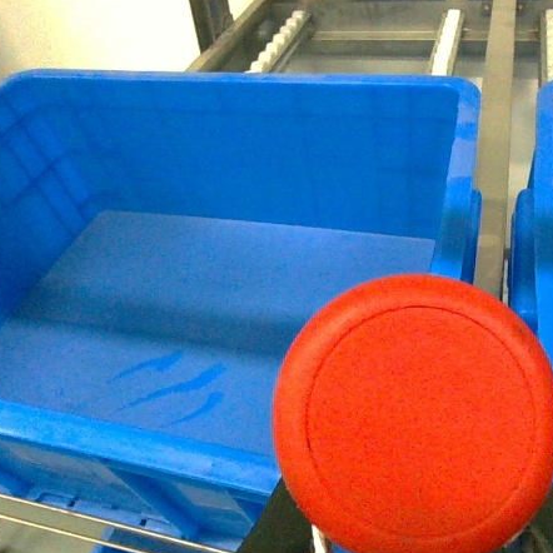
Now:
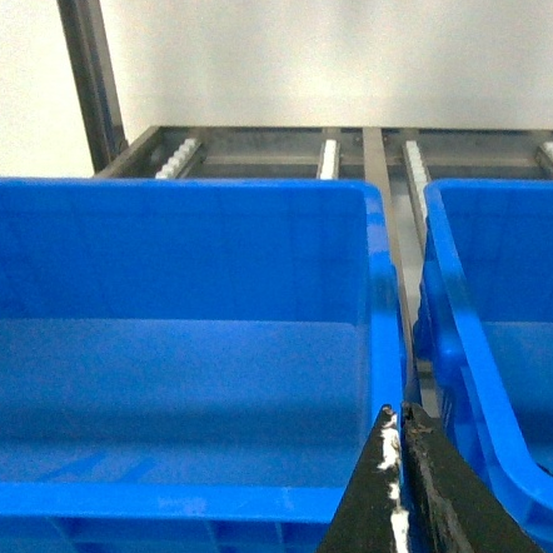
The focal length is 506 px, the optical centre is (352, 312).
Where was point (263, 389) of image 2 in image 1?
hidden
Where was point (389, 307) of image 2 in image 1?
[454, 254]
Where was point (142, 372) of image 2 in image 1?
[222, 275]
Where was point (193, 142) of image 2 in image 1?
[301, 14]
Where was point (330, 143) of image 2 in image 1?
[453, 14]
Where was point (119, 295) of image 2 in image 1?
[204, 195]
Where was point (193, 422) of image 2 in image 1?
[264, 332]
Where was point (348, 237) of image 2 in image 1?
[440, 145]
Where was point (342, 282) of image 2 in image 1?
[430, 196]
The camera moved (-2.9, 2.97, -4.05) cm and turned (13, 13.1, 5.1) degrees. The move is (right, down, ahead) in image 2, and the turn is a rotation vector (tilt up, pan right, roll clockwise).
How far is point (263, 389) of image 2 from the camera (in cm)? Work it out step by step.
Match in image 1: hidden, so can't triangulate
Estimated depth ≈ 46.2 cm
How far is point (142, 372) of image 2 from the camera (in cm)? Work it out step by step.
Match in image 1: (222, 275)
Lens distortion: small
With the camera's turn undone = (222, 275) rotated by (-13, -13.1, -5.1) degrees = (88, 411)
Parallax in x = 88 − 142 = -54 px
Pixels from centre = 88 − 352 = -264 px
Depth = (focal length × move right − pixels from centre × move ahead) / parallax = (506 × (-2.9) − (-264) × (-4.05)) / (-54) = (-1467.4 − 1069.2) / (-54) = -2536.6 / (-54) = 47.0 cm
